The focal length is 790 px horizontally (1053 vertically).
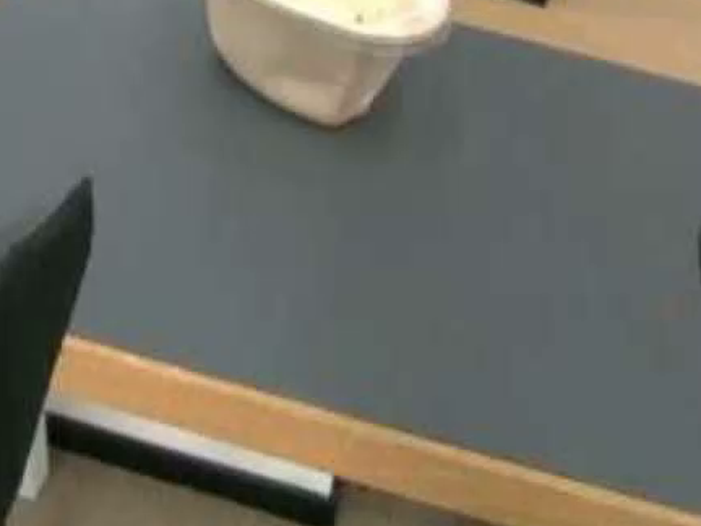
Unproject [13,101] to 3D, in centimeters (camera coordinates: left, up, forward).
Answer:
(19.2, 6.9, 44.2)

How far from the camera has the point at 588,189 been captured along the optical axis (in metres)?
0.489

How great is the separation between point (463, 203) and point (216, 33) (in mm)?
176

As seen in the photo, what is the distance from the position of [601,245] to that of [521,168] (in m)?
0.070

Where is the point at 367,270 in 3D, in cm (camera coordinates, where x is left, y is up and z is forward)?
(-0.8, -0.2, 39.5)

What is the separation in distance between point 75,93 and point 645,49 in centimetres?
47.5

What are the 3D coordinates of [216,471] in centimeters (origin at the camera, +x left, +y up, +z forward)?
(21.9, -25.3, 128.9)

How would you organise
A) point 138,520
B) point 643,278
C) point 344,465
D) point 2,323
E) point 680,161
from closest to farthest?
point 2,323 → point 344,465 → point 643,278 → point 680,161 → point 138,520

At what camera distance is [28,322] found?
10.6 cm

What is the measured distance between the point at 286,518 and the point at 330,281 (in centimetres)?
95.6

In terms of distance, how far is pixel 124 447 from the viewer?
4.264 ft

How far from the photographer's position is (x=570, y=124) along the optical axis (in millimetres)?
547

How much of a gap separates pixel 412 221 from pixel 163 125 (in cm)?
15.1

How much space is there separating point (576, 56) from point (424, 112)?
18.3cm

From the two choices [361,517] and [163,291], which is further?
[361,517]

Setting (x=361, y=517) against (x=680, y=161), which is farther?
(x=361, y=517)

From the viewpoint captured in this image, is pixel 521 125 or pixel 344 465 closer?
pixel 344 465

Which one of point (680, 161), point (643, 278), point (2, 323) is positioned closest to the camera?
point (2, 323)

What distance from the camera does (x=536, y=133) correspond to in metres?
0.531

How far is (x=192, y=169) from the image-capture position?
42.9 centimetres

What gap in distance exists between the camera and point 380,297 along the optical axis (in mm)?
383

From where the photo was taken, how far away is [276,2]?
16.61 inches

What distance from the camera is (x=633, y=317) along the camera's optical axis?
1.331ft
